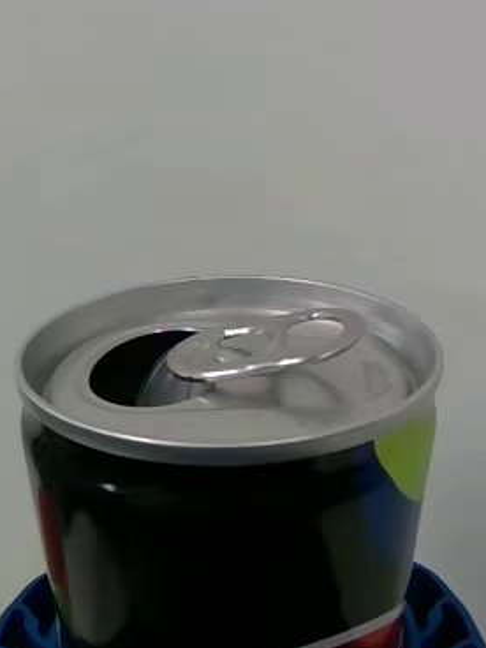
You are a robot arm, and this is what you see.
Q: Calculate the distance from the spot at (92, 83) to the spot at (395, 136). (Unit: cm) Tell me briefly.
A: Best guess: 8.9 cm.
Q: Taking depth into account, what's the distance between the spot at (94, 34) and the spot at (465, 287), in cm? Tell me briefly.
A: Best guess: 12.4 cm.
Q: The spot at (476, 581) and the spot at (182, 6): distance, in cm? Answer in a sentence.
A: My estimate is 18.5 cm.
